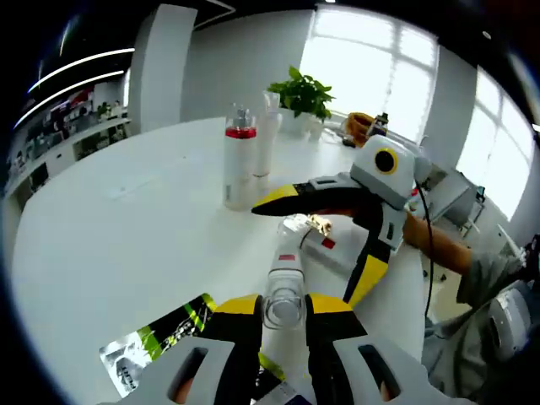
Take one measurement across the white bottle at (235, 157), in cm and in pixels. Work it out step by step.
True span: about 4.3 cm
Edges: (223, 157), (253, 158)
Span in pixels = sqrt((253 - 223)^2 + (158 - 157)^2) = 30 px
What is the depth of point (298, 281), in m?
0.117
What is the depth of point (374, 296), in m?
0.195
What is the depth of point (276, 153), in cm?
55.4
